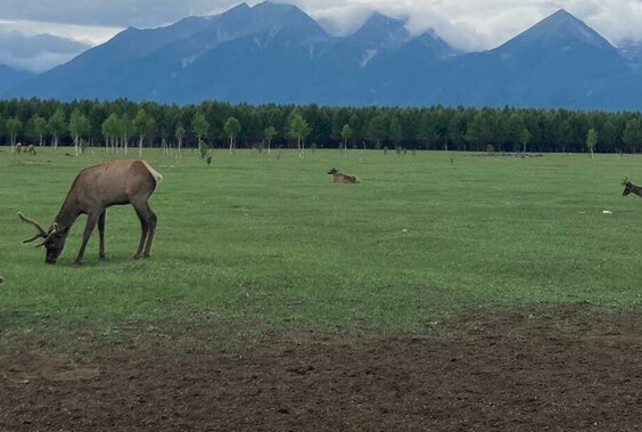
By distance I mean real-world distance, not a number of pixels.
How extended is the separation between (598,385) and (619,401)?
0.66m

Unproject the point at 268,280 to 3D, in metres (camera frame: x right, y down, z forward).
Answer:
(-1.04, 1.27, 18.67)

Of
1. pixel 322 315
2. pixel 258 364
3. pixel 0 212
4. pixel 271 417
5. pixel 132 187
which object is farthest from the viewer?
pixel 0 212

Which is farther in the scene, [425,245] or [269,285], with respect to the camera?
[425,245]

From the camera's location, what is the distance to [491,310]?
1601 centimetres

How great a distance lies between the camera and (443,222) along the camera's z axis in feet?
100.0

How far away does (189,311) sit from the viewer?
618 inches

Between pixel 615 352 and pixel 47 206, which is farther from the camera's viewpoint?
pixel 47 206

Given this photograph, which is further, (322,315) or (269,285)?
(269,285)

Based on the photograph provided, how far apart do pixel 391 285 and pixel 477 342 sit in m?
4.83

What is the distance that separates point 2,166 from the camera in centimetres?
6936

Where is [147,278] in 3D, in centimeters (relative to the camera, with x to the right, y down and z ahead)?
(-344, 124, 1884)

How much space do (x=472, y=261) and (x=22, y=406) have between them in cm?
1308

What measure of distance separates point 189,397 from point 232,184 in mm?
40953

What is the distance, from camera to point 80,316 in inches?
598

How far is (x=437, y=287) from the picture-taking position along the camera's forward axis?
18159 millimetres

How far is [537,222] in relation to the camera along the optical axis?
30.7m

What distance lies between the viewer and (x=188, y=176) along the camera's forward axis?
59.7 meters

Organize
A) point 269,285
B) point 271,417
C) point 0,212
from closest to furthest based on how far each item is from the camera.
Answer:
point 271,417, point 269,285, point 0,212

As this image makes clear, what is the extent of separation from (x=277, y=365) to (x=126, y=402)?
228cm

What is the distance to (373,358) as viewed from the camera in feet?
41.4

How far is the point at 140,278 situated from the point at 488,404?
9.91 metres

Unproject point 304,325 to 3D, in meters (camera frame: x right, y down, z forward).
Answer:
(-0.25, 1.67, 14.61)
